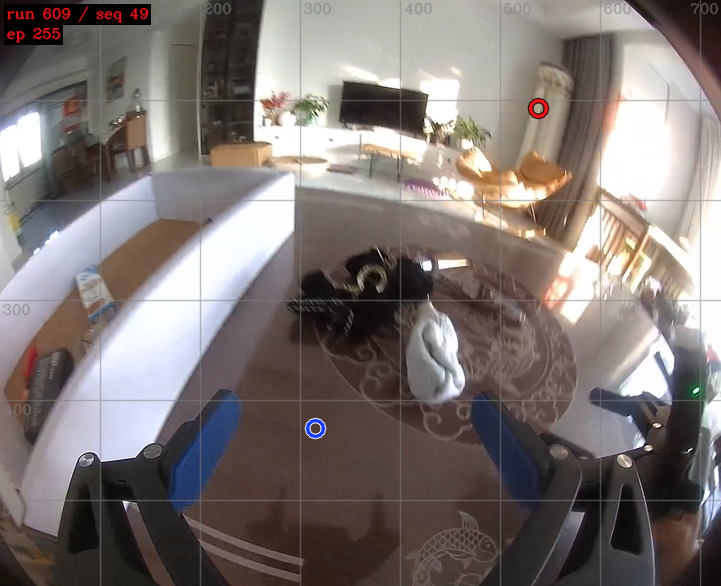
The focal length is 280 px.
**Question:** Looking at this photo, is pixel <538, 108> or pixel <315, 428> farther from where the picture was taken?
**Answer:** pixel <538, 108>

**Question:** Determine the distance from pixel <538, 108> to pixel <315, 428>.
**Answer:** 307.8 cm

